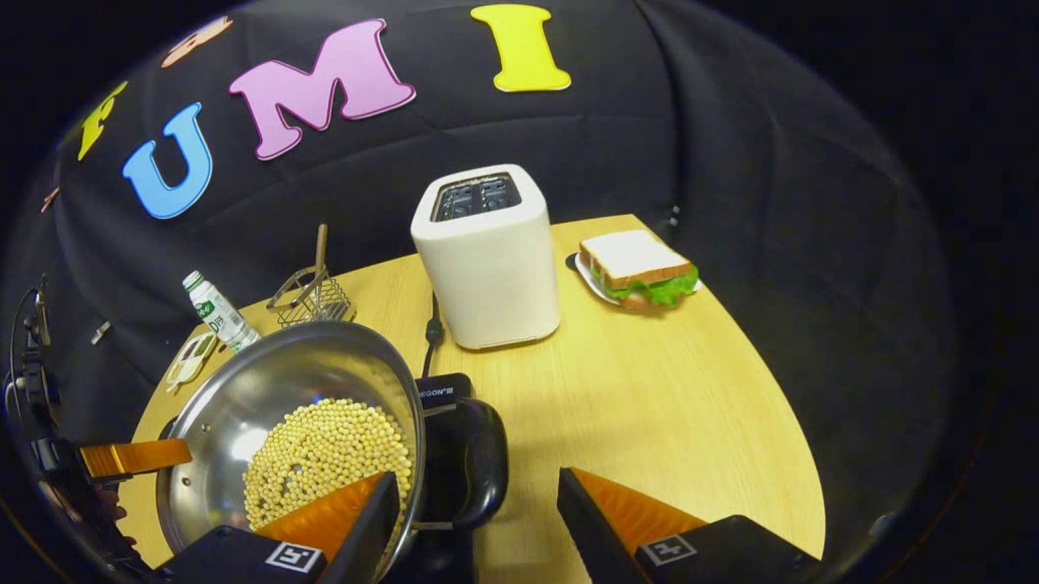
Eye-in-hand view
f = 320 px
width of the white toaster at (487, 257)? -> About 11.7 cm
Can you see whether the sandwich plate at (635, 271) or the pot at (302, 442) is farther from the camera? -> The sandwich plate
